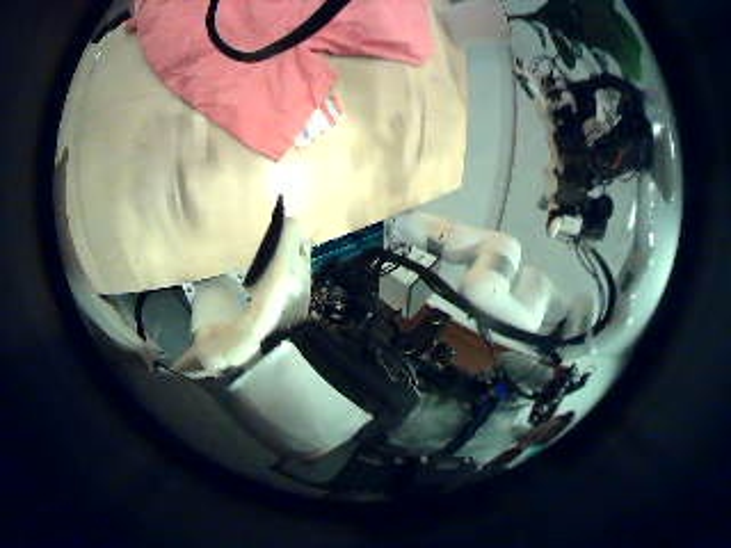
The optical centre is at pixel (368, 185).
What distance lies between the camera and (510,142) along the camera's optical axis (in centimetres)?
81.2

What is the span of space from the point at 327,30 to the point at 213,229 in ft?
1.058

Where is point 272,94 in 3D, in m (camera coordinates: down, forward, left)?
(-0.111, 0.180, 0.117)

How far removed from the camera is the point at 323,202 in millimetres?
276

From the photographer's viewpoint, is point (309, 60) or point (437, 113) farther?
point (437, 113)

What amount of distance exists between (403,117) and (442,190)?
12.29 inches

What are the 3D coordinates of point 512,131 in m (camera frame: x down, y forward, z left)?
(-0.312, 0.789, -0.841)

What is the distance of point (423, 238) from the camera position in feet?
1.269

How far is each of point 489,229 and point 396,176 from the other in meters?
1.008

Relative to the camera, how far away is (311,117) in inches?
9.26

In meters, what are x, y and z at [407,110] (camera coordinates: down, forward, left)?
(-0.168, 0.368, -0.090)

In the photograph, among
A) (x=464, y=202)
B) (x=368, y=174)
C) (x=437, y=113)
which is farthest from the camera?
(x=464, y=202)

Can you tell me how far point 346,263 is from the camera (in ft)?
1.311

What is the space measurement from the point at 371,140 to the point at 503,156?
97.4 centimetres

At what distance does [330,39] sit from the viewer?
0.204 metres

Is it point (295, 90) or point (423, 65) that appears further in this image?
point (423, 65)

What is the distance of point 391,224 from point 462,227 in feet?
0.597

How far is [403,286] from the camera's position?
1030 millimetres

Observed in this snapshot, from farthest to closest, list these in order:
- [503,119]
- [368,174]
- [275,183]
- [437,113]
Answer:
[503,119] → [437,113] → [368,174] → [275,183]

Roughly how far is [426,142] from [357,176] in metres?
0.236

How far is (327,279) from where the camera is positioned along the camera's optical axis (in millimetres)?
358

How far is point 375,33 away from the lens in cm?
25.1

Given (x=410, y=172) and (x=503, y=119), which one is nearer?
(x=410, y=172)
